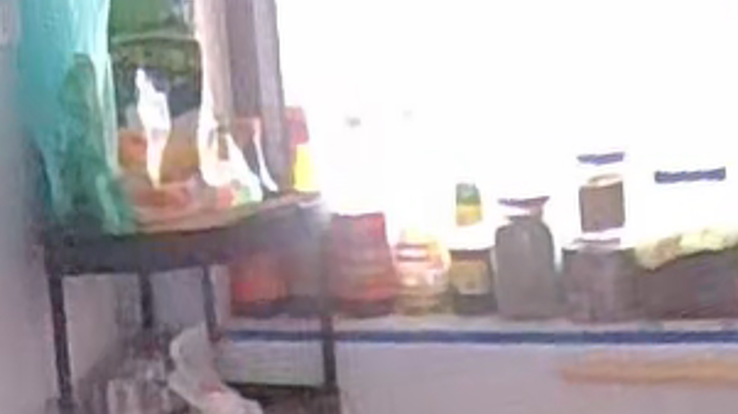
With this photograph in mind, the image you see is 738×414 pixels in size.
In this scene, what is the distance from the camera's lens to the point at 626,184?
5.278ft

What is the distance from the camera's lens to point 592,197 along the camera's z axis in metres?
1.62

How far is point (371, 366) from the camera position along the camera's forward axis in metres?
1.66

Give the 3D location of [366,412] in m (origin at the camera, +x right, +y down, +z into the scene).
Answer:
(-0.003, 0.242, 1.666)

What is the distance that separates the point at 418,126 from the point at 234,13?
26.6cm

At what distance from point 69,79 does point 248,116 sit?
1.221ft

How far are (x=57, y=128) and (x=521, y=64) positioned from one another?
58.0cm

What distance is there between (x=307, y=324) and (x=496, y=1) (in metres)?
0.45

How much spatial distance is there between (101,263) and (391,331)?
0.37 metres

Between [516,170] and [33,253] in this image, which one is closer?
[33,253]

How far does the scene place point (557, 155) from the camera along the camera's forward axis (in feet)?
5.47

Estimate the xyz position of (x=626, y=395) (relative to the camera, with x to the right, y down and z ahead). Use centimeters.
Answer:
(29.1, 21.4, 162.2)

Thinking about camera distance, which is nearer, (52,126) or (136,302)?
(52,126)

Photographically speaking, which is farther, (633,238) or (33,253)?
(633,238)

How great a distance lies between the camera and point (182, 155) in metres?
1.55

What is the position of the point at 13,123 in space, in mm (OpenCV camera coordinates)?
(-363, -85, 1436)

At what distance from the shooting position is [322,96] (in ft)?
5.74

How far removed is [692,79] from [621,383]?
0.35 meters

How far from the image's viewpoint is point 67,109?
4.695 ft

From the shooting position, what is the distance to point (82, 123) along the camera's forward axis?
4.693 ft

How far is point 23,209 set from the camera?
1.45 m
